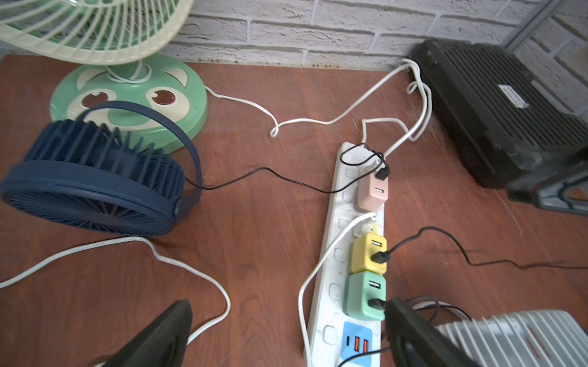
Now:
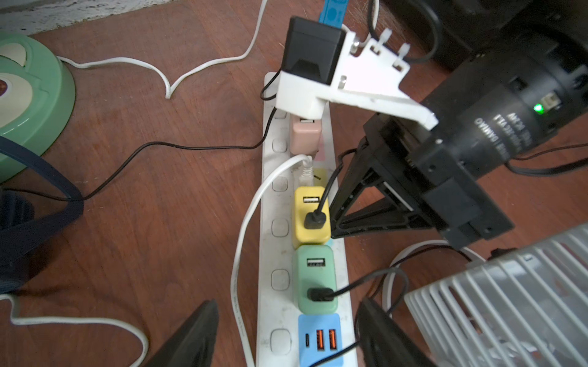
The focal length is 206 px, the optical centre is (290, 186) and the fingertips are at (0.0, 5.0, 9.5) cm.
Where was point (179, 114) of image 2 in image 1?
[274, 149]
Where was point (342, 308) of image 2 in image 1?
[375, 327]
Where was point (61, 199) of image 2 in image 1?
[194, 184]
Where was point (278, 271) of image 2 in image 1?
[335, 284]
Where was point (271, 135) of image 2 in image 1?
[346, 189]
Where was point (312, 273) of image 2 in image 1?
[372, 290]
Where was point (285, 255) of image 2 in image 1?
[341, 275]
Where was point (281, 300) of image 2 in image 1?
[334, 306]
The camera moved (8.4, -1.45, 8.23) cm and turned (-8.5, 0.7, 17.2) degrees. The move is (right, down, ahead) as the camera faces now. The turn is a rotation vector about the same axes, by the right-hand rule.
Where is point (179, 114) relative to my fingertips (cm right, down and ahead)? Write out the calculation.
Match in image 1: (274, 149)
Lens distortion: small
With the camera's turn undone = (274, 149) rotated by (8.5, -0.7, -17.2) degrees = (256, 124)
Shift in x = 256 − 179 = 77 px
Pixels from centre = 256 − 290 = -34 px
Depth = (focal length × move right − pixels from centre × move ahead) / shift = (206 × 8.4 − (-34) × 8.23) / 77 = (1730.4 − (-279.82)) / 77 = 2010.22 / 77 = 26.1 cm
Right of the camera ≈ -14.1 cm
Down from the camera ≈ -8.5 cm
From the fingertips = (right, down, depth) − fingertips = (-14.1, -8.5, 26.1) − (0.0, 5.0, 9.5) = (-14.1, -13.5, 16.6) cm
Would the fingertips close on that exact spot? no
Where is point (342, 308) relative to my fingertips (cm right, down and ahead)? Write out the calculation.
Match in image 1: (375, 327)
Lens distortion: small
With the camera's turn undone = (375, 327) rotated by (8.5, -0.7, -17.2) degrees = (396, 258)
Shift in x = 396 − 342 = 54 px
Pixels from centre = 396 − 290 = 106 px
Depth = (focal length × move right − pixels from centre × move ahead) / shift = (206 × 8.4 − 106 × 8.23) / 54 = (1730.4 − 872.38) / 54 = 858.02 / 54 = 15.9 cm
Right of the camera ≈ 4.0 cm
Down from the camera ≈ 8.8 cm
From the fingertips = (right, down, depth) − fingertips = (4.0, 8.8, 15.9) − (0.0, 5.0, 9.5) = (4.0, 3.8, 6.4) cm
Would the fingertips close on that exact spot? no
